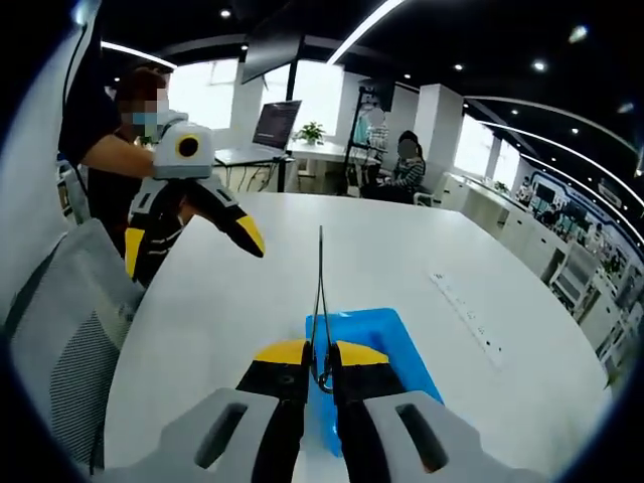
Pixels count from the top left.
[INFO] distance the surface at column 396, row 245 to the surface at column 363, row 150 (m): 1.905
[INFO] distance the surface at column 482, row 283 to the surface at column 237, row 83 (m): 4.854
[INFO] distance the surface at column 325, row 190 to the surface at column 460, row 235 (m): 2.364
[INFO] nearer the camera, the surface at column 484, row 315 or the surface at column 460, row 235: surface at column 484, row 315
